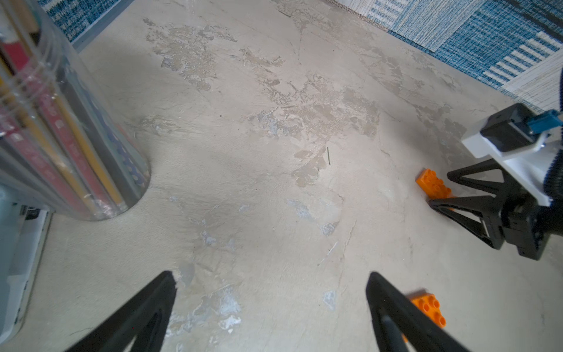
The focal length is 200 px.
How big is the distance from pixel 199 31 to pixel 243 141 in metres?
0.195

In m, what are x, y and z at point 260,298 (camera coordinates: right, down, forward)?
(-0.012, 0.121, 0.199)

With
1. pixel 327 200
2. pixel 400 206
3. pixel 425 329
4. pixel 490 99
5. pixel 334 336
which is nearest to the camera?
pixel 425 329

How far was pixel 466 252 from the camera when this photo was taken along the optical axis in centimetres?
28.2

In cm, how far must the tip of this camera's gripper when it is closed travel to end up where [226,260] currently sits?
12.4

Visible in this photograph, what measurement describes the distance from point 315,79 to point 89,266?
1.196 ft

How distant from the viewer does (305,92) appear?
0.320 meters

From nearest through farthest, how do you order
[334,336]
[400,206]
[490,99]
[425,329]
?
[425,329], [334,336], [400,206], [490,99]

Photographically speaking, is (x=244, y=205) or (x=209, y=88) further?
(x=209, y=88)

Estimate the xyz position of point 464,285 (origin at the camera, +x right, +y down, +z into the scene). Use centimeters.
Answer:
(25.7, 14.3, 26.1)

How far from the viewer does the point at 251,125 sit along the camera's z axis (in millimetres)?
272

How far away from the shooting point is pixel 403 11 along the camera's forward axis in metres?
0.457

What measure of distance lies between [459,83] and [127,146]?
64.2cm

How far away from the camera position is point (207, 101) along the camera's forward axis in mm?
268

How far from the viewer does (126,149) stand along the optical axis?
0.169 metres

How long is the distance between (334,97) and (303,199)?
0.184m

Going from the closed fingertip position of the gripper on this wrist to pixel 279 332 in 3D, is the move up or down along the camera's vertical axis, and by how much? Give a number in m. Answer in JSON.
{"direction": "down", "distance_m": 0.097}

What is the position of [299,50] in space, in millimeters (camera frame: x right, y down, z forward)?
(50, -203, 355)

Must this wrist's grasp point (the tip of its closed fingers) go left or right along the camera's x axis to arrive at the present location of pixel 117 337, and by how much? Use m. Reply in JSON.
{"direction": "left", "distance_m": 0.047}

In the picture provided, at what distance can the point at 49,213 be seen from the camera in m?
0.177

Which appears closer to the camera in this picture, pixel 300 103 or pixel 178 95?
pixel 178 95

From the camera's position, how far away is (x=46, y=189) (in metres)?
0.129

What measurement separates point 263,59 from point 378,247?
1.016 ft

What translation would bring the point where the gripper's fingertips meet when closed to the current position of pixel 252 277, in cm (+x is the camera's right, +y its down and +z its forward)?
(-2.0, 5.3, 10.8)

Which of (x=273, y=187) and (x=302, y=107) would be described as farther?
(x=302, y=107)

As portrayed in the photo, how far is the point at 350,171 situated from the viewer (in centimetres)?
28.5

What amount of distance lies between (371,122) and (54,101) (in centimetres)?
36.5
